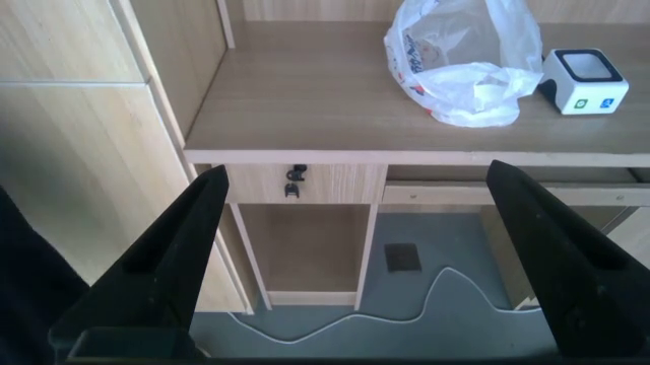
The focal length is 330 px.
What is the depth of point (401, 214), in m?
1.24
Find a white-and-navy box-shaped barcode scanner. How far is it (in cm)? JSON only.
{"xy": [583, 84], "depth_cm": 53.5}
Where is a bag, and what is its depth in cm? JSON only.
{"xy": [463, 44], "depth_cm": 67.9}
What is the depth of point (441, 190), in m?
0.59
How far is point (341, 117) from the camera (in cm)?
55.7
